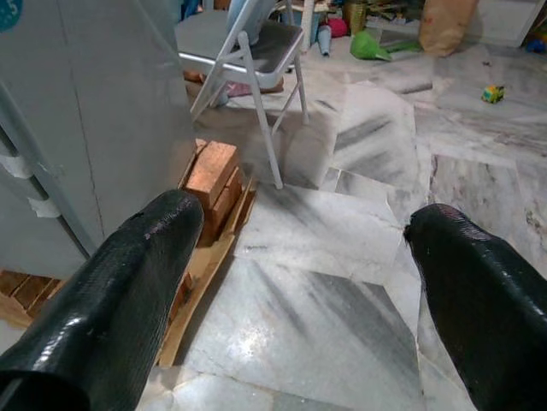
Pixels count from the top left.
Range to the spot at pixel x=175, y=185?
85.0 centimetres
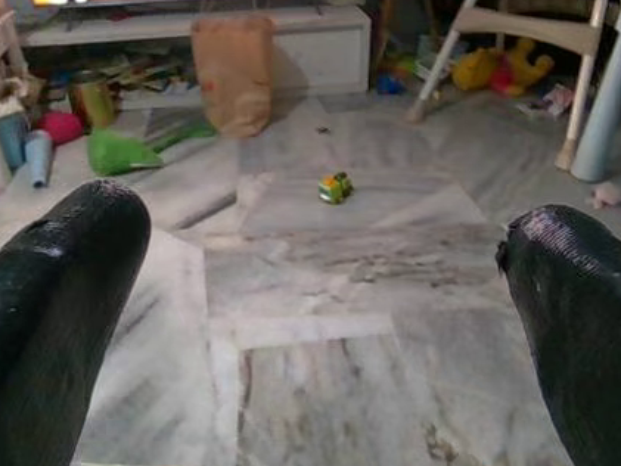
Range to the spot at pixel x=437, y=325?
124.2 centimetres
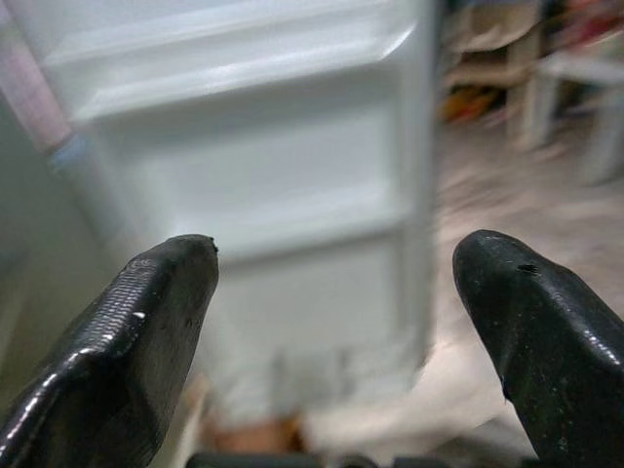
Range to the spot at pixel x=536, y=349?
7.1 centimetres
